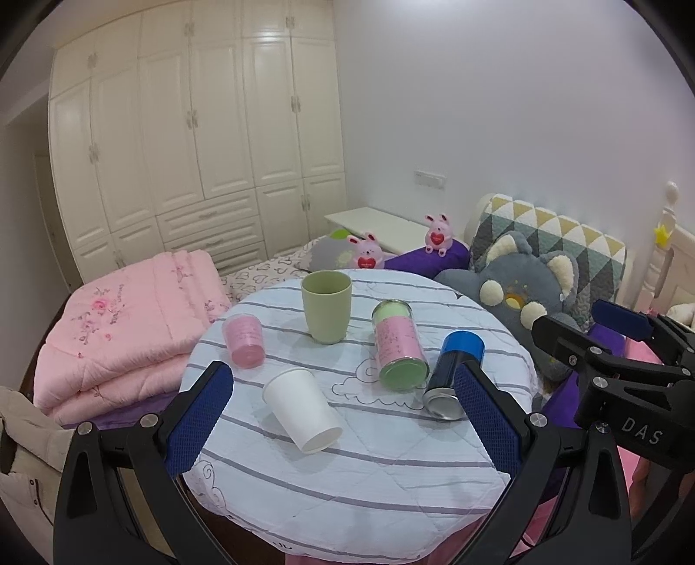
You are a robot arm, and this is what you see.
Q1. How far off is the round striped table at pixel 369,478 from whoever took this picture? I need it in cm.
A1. Roughly 23.4 cm.

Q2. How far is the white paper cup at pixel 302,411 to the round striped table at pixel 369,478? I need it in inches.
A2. Estimated: 4.2 in.

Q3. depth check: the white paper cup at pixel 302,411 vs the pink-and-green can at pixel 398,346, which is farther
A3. It would be the pink-and-green can.

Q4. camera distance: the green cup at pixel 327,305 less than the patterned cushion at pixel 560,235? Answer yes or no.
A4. yes

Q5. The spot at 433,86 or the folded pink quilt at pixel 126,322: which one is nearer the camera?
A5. Closer: the folded pink quilt at pixel 126,322

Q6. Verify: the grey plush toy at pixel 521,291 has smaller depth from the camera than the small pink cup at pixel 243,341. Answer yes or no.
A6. no

